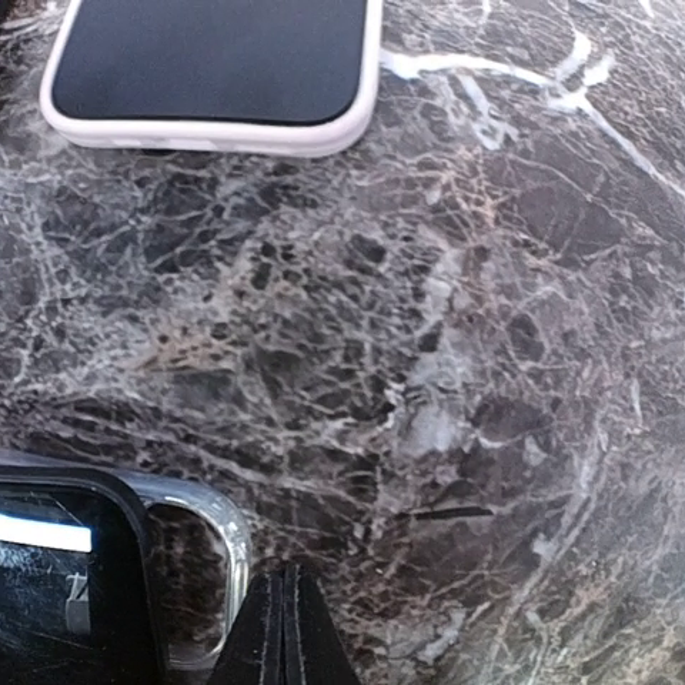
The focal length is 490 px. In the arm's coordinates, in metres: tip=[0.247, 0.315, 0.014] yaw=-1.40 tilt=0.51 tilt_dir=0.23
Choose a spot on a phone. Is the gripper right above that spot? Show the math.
Phone: at (273, 77)
Spot straight below the gripper: (282, 592)
Offset right in the image ≈ 0.000 m
Offset up in the image ≈ 0.105 m
Image right, in the arm's axes = (cos(yaw), sin(yaw)) = (cos(-1.40), sin(-1.40)) = (0.170, -0.985)
Image up, in the arm's axes = (-sin(yaw), cos(yaw)) = (0.985, 0.170)
Move = offset right · image right + offset up · image up = 0.000 · (0.170, -0.985) + 0.105 · (0.985, 0.170) = (0.103, 0.018) m
New position = tip + move = (0.247, 0.315) + (0.103, 0.018) = (0.350, 0.333) m
Distance to move = √(0.103² + 0.018²) = 0.105 m
Lined up (within 0.02 m)? 0.105 ≥ 0.02, so no
